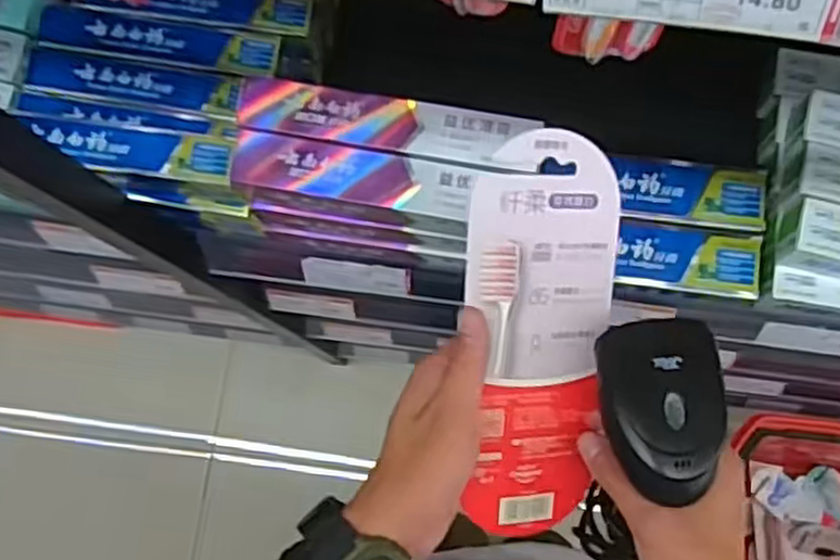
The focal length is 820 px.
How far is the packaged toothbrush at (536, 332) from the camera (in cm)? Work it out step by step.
Edge pixels: (546, 128), (531, 533)
Physical size across the view ~ 21.6 cm
Size in the image = sqrt((546 - 531)**2 + (533 - 128)**2) = 405 px
Distance = focal length * physical size / size in the image = 820 * 21.6 / 405 = 43.7 cm
